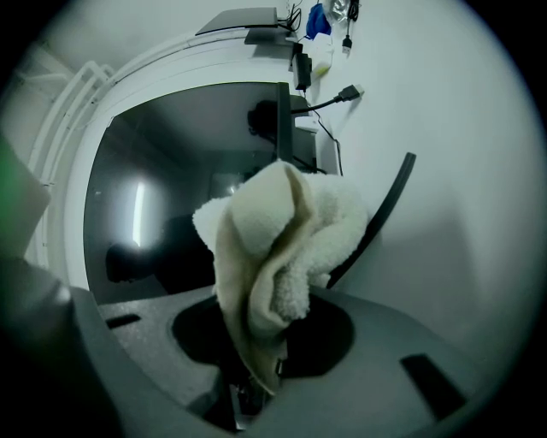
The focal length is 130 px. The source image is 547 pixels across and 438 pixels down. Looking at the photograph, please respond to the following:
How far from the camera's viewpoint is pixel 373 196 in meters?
0.13

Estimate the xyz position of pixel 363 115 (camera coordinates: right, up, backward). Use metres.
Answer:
(0.130, 0.137, -0.124)

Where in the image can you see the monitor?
(172,172)

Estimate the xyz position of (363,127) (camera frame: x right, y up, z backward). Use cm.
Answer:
(12.9, 12.1, -12.9)

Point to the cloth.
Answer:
(274,248)

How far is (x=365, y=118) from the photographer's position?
122 mm

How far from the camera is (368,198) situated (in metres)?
0.14

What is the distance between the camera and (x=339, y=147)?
7.78 inches

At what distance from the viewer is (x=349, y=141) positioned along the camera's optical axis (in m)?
0.17

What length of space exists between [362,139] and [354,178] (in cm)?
5.6

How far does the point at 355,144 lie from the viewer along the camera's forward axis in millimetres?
152

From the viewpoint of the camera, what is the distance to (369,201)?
0.449ft

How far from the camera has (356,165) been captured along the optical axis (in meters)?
0.16
